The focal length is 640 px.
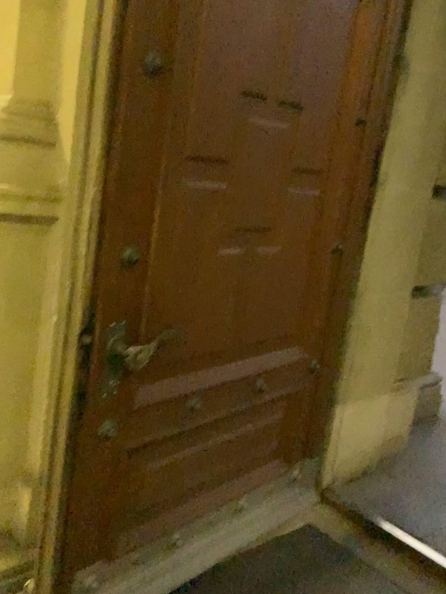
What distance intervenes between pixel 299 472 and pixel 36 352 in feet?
4.13

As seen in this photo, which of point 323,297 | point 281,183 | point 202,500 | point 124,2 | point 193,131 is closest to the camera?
point 124,2

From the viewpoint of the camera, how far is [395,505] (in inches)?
118

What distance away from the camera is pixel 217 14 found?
1787 millimetres

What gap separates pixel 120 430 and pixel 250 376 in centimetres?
62

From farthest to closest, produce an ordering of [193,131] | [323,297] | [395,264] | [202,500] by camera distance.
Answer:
[395,264] > [323,297] > [202,500] > [193,131]

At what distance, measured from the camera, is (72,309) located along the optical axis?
5.87 feet

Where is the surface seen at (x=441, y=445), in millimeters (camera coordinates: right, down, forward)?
(1279, 870, 3773)

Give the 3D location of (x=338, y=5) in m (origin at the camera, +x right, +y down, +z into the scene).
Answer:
(0.41, -1.03, 2.20)

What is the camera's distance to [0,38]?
227cm

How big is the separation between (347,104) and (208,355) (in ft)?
3.59

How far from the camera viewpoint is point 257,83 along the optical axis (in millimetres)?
1990

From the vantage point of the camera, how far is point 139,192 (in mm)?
1758

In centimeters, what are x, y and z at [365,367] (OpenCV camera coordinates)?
(68, 33, 304)

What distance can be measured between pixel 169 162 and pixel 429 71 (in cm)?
153

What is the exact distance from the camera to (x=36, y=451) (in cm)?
253

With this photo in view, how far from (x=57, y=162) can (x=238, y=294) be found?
2.64 feet

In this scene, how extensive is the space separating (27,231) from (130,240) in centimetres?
68

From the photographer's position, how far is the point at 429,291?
3.40 metres

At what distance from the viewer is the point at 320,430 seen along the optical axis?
9.55ft

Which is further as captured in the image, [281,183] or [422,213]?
[422,213]

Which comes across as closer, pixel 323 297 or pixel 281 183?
pixel 281 183

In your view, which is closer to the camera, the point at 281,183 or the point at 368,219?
the point at 281,183
